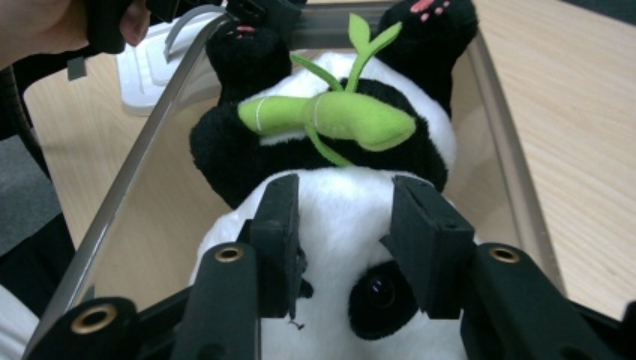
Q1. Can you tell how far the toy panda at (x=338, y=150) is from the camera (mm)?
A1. 144

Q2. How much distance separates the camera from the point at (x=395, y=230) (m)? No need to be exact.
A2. 0.10

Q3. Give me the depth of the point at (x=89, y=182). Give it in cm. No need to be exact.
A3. 30

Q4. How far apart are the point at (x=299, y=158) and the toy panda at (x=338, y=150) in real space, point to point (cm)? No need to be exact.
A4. 2

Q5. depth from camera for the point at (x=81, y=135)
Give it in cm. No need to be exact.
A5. 34

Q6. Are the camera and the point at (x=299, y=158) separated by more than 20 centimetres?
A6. No.

